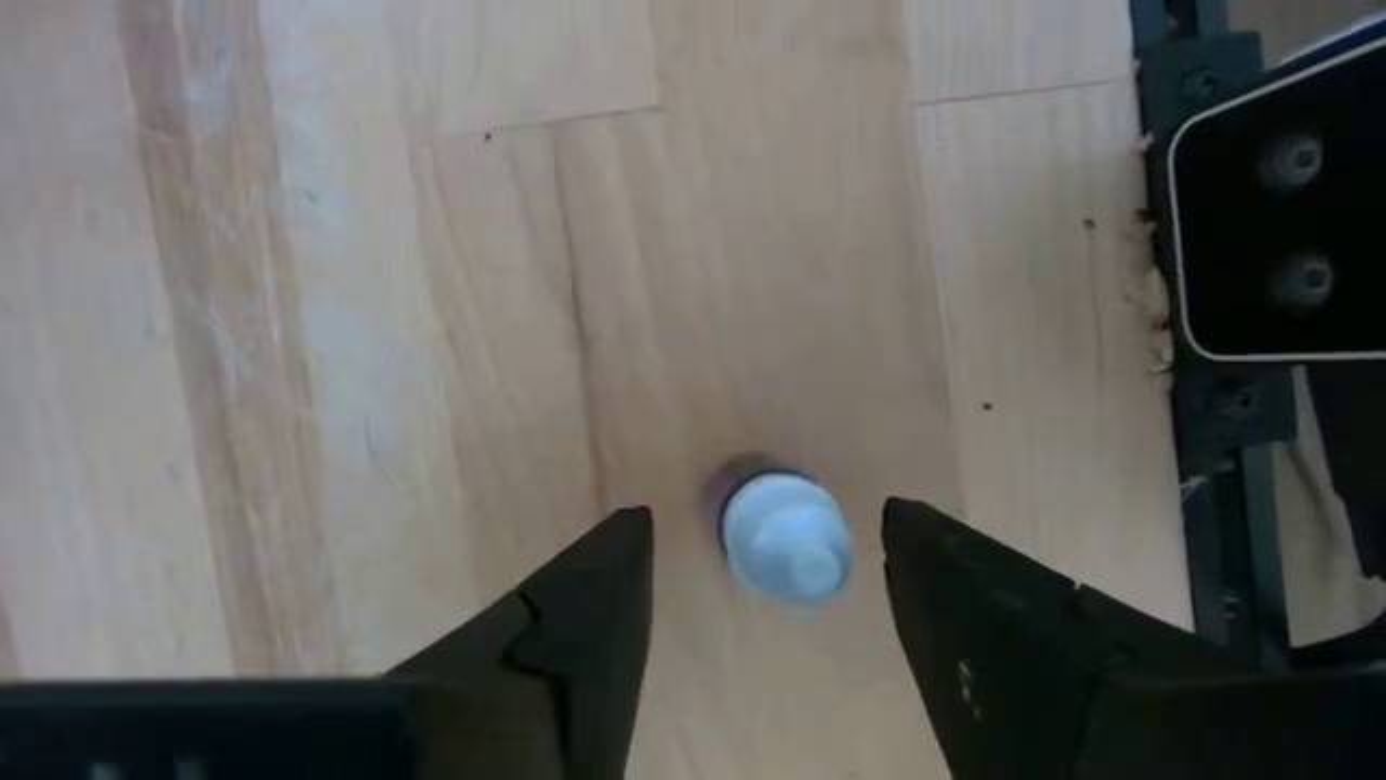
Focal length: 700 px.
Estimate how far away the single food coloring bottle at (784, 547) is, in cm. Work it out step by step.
Physical span ≈ 1.7 cm
Edges: (769, 594), (807, 479)
Apparent span = √((807 - 769)² + (594 - 479)²) = 121 px
Distance from the camera = focal length · physical span / apparent span = 700 · 1.7 / 121 = 9.8 cm
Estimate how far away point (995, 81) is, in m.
0.13
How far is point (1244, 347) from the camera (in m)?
0.12
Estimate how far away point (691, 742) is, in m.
0.13
